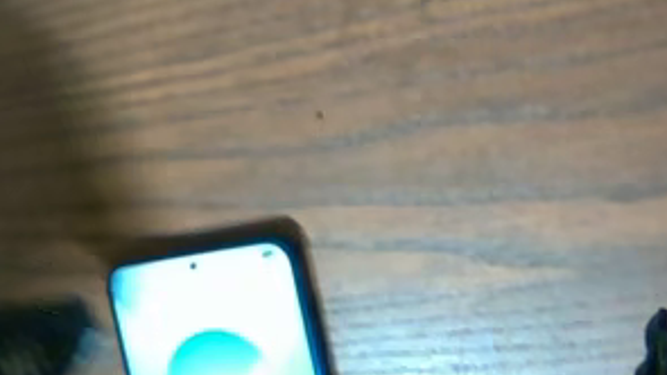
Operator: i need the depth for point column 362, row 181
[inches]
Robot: 9.6
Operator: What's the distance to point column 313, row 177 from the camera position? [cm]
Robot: 24.8
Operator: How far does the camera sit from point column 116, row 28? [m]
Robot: 0.260
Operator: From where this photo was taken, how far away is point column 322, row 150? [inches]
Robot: 9.7
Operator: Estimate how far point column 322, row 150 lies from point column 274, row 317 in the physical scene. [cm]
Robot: 5.8
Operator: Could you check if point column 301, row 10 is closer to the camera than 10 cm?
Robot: No.
